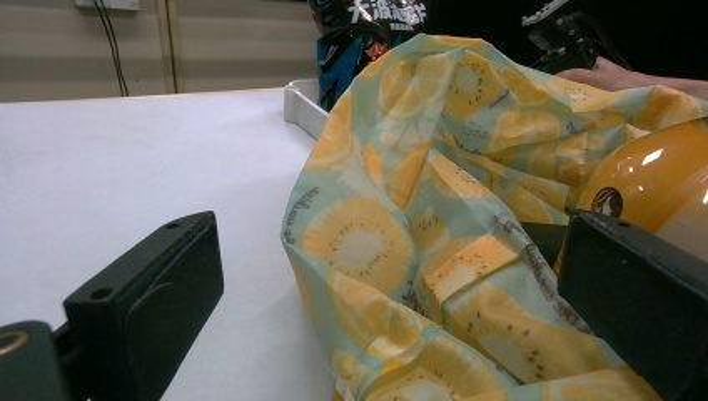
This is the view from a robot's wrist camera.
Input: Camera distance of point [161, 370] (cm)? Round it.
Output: Depth: 7cm.
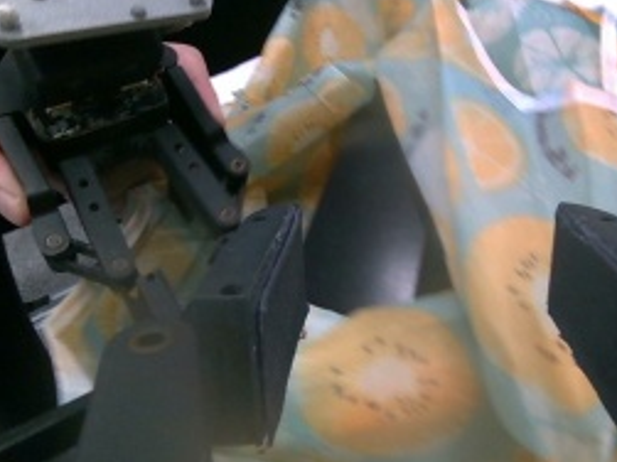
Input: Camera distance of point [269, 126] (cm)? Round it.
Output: Depth: 26cm.
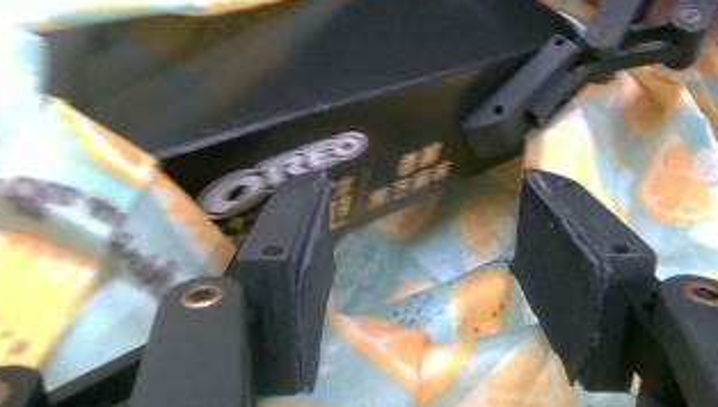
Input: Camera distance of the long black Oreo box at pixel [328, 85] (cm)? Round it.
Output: Depth: 12cm.
